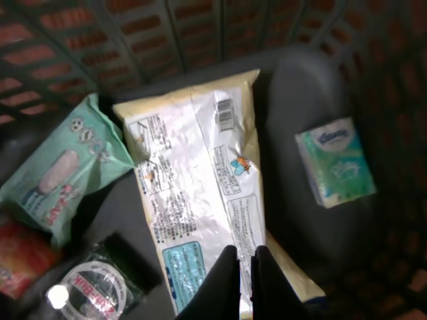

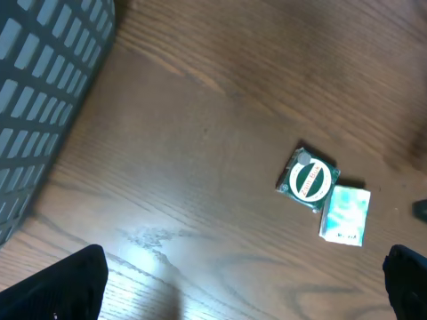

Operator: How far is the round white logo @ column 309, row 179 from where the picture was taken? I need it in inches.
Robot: 14.9 inches.
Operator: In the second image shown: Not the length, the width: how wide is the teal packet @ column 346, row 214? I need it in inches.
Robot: 2.2 inches.
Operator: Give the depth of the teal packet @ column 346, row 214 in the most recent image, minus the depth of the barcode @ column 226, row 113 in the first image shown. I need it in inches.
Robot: 5.6 inches.
